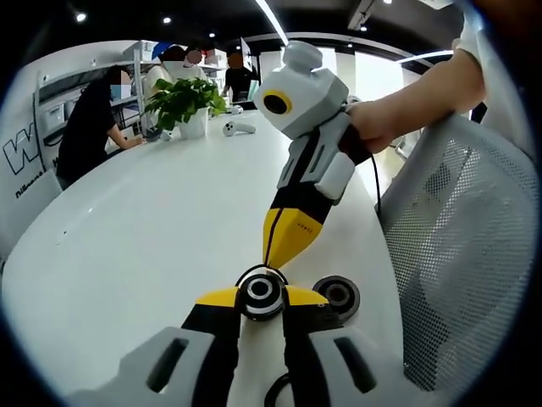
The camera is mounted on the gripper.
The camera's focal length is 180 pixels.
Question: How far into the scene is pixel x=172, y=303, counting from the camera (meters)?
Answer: 0.132

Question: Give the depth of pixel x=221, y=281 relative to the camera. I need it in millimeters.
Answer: 155

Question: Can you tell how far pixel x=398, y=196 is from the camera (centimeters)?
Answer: 20.6

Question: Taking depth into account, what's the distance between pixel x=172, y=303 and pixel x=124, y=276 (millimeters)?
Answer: 82

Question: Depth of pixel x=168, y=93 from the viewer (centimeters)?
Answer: 54.3

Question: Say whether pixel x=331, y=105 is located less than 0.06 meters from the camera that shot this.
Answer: No.

